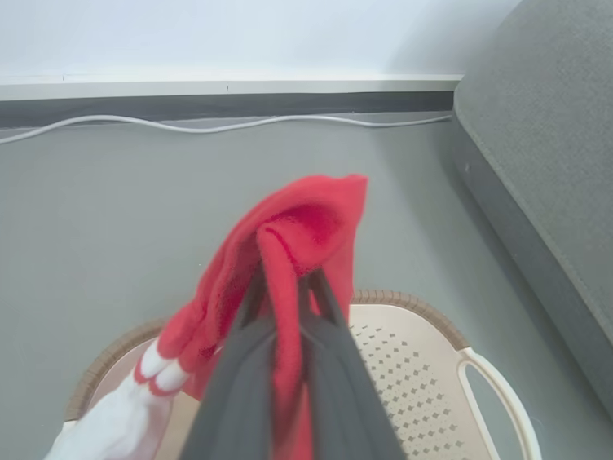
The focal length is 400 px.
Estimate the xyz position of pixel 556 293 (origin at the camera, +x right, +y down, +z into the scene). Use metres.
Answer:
(0.295, 0.074, 0.467)

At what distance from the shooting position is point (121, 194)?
503 mm

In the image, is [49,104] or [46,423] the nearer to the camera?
[46,423]

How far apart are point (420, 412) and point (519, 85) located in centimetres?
38.1

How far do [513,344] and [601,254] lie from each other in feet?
0.551

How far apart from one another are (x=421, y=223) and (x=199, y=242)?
320 millimetres

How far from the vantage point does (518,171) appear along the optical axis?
48.0 cm

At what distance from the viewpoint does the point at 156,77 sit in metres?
0.536

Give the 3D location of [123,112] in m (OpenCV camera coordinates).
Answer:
(-0.257, -0.167, 0.552)

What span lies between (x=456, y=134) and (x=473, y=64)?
9.6cm

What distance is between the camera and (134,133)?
56.2 centimetres

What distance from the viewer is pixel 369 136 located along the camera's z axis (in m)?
0.676

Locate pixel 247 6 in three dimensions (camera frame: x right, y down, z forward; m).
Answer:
(-0.073, -0.279, 0.492)

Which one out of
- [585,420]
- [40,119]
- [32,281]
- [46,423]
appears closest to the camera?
[46,423]

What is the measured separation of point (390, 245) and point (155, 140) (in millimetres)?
364

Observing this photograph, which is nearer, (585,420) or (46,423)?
(46,423)

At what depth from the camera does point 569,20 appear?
41.2 cm

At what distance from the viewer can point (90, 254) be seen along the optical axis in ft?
1.479

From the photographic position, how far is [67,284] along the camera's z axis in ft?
1.399

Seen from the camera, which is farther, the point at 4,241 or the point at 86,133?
the point at 86,133

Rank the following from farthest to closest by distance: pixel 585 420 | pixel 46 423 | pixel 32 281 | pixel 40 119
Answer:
pixel 40 119, pixel 585 420, pixel 32 281, pixel 46 423

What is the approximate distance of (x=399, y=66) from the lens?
656 millimetres

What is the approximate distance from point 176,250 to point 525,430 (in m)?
0.388
